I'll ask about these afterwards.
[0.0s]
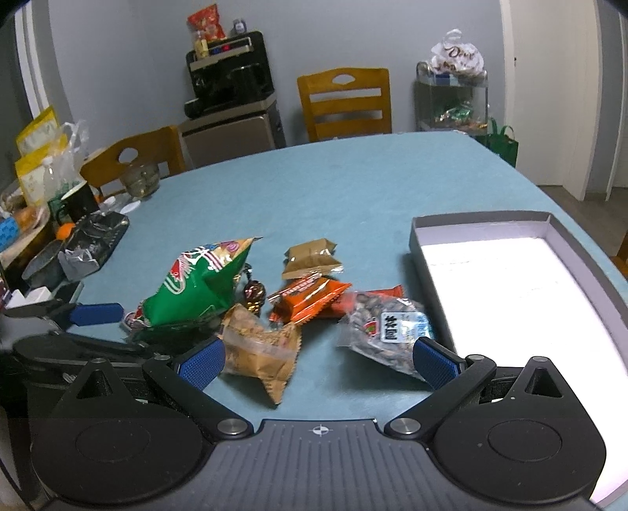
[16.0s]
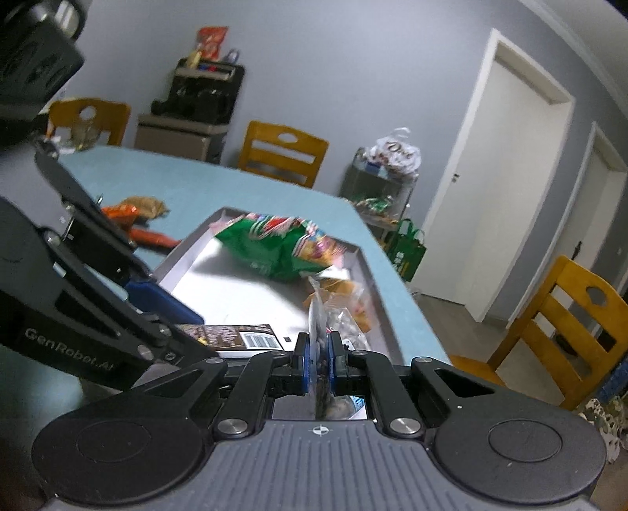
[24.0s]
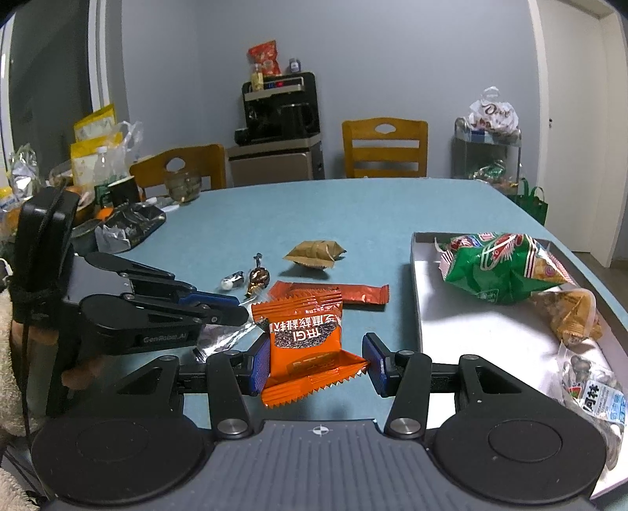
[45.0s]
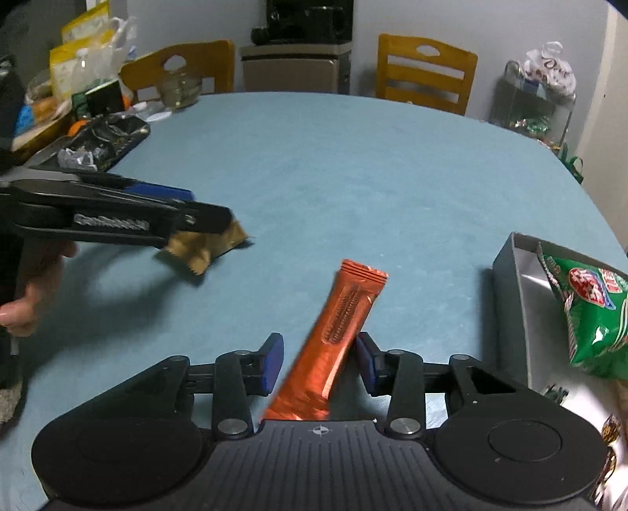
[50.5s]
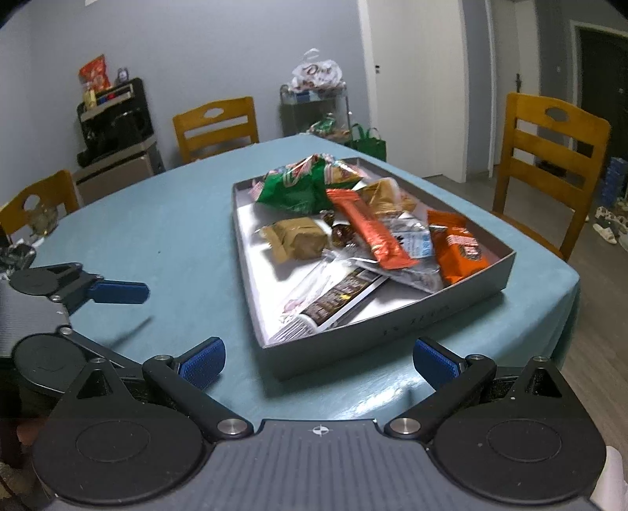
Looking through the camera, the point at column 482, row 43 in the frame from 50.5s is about 1615 mm away.
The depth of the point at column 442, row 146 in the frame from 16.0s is 1632 mm.
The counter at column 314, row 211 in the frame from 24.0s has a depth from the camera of 573 mm.
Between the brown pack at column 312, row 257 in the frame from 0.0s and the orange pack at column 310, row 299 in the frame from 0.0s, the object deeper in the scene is the brown pack.
